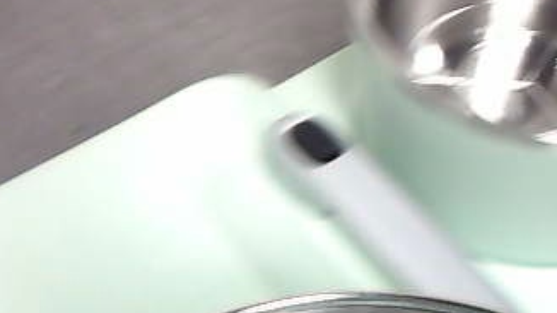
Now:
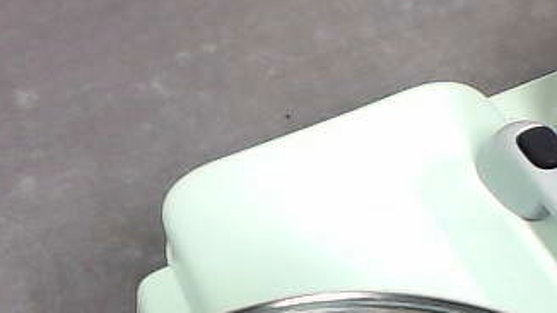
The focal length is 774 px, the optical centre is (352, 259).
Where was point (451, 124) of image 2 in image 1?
[237, 119]
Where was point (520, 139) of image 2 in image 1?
[296, 132]
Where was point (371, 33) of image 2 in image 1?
[160, 25]
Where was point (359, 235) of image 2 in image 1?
[144, 262]
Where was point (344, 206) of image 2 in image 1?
[124, 232]
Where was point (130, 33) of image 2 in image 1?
out of view
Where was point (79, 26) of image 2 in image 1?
out of view
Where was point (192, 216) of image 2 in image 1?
out of view
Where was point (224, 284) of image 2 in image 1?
out of view
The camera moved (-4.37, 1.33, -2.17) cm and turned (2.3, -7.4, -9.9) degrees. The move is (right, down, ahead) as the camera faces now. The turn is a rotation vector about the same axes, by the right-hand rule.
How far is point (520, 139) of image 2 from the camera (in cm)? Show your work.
In image 1: (296, 132)
Lens distortion: small
Corrected for the turn = (296, 132) rotated by (-2.3, 7.4, 9.9) degrees = (416, 164)
Shift in x = 416 − 520 = -104 px
Pixels from centre = 416 − 352 = 64 px
Depth = (focal length × move right − pixels from centre × move ahead) ÷ shift = (774 × (-4.37) − 64 × (-2.17)) ÷ (-104) = (-3382.38 − (-138.88)) ÷ (-104) = -3243.5 ÷ (-104) = 31.2 cm
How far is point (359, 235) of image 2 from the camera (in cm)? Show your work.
In image 1: (144, 262)
Lens distortion: small
Corrected for the turn = (144, 262) rotated by (-2.3, 7.4, 9.9) degrees = (248, 266)
Shift in x = 248 − 359 = -111 px
Pixels from centre = 248 − 352 = -104 px
Depth = (focal length × move right − pixels from centre × move ahead) ÷ shift = (774 × (-4.37) − (-104) × (-2.17)) ÷ (-111) = (-3382.38 − 225.68) ÷ (-111) = -3608.06 ÷ (-111) = 32.5 cm
